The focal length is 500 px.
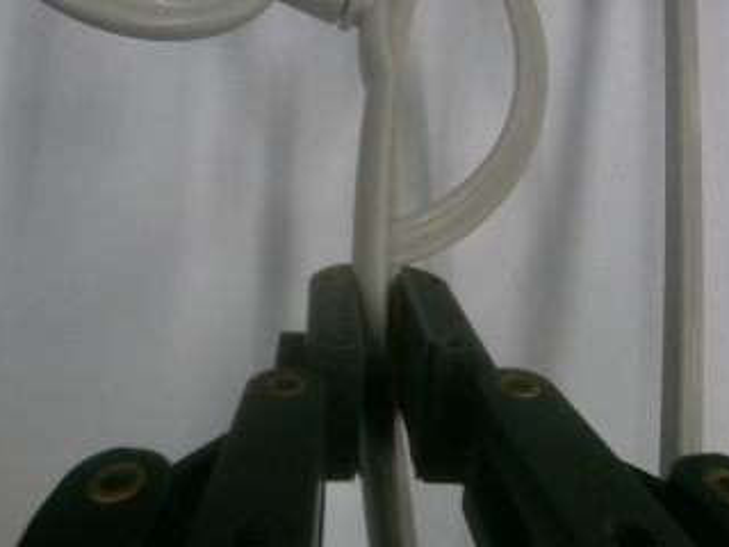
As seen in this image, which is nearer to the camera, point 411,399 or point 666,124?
point 411,399

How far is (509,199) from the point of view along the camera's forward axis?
18.4 cm

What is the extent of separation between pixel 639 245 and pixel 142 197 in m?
0.178

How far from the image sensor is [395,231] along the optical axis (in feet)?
0.306

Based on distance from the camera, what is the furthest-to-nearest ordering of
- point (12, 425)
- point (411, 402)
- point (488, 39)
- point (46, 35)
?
point (488, 39) → point (46, 35) → point (12, 425) → point (411, 402)

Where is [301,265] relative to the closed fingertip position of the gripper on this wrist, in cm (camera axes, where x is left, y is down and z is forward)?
(2.1, -0.9, 5.2)

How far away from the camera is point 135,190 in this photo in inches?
6.22

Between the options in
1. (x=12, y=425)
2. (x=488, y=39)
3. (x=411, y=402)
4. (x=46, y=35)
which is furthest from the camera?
(x=488, y=39)

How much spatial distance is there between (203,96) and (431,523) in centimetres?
15.9

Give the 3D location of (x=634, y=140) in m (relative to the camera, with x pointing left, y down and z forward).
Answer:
(-0.104, -0.052, 0.200)

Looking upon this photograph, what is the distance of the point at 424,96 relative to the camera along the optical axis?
186mm

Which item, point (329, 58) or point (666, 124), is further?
point (666, 124)

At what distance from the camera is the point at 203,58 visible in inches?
6.75

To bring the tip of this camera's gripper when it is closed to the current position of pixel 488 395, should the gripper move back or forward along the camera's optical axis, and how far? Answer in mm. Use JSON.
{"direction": "back", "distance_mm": 47}

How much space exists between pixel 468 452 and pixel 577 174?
0.494 ft

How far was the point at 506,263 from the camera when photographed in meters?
0.179

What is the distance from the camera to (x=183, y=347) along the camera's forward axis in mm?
152

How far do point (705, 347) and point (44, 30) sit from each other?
0.259 m

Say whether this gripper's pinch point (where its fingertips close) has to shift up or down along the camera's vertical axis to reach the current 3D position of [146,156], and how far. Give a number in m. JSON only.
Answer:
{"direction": "up", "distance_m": 0.046}

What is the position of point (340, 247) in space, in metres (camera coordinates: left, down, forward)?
(0.008, -0.009, 0.168)

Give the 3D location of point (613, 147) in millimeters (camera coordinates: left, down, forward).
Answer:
(-95, -49, 197)

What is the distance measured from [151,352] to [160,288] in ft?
0.066

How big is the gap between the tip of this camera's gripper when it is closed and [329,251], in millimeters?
58

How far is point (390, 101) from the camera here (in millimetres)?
100

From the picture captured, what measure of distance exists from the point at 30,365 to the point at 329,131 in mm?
123

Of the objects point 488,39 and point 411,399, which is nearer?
point 411,399

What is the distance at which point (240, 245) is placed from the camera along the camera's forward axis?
16.1 cm
